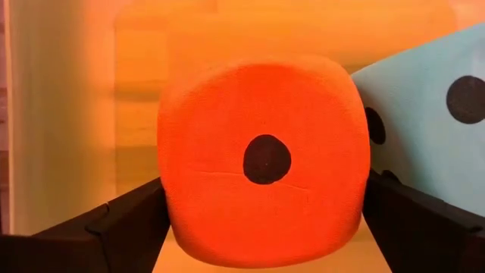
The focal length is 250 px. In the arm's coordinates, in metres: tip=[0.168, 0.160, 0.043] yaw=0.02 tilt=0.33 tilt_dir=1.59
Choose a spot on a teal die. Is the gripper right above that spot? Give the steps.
Teal die: pixel (432, 114)
Going straight down, the gripper lands at: (267, 181)
Offset right in the image ≈ 0.055 m
Offset up in the image ≈ 0.027 m
Image right, in the arm's axes = (cos(yaw), sin(yaw)) = (cos(0.02), sin(0.02)) = (1.000, 0.020)
Image up, in the arm's axes = (-sin(yaw), cos(yaw)) = (-0.020, 1.000)
Move = offset right × image right + offset up × image up = 0.055 × (1.000, 0.020) + 0.027 × (-0.020, 1.000) = (0.054, 0.028) m
Goal = tip + move = (0.168, 0.160) + (0.054, 0.028) = (0.222, 0.188) m
Distance to move = √(0.054² + 0.028²) = 0.061 m
Lined up (within 0.02 m)? 0.061 ≥ 0.02, so no
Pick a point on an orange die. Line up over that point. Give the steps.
Orange die: pixel (261, 158)
Going straight down, the gripper lands at: (267, 181)
Offset right in the image ≈ -0.004 m
Offset up in the image ≈ 0.012 m
Image right, in the arm's axes = (cos(yaw), sin(yaw)) = (cos(0.02), sin(0.02)) = (1.000, 0.020)
Image up, in the arm's axes = (-sin(yaw), cos(yaw)) = (-0.020, 1.000)
Move = offset right × image right + offset up × image up = -0.004 × (1.000, 0.020) + 0.012 × (-0.020, 1.000) = (-0.004, 0.012) m
Goal = tip + move = (0.168, 0.160) + (-0.004, 0.012) = (0.164, 0.172) m
Distance to move = √((-0.004)² + 0.012²) = 0.013 m
Lined up before moving (within 0.02 m)? 0.013 < 0.02, so yes
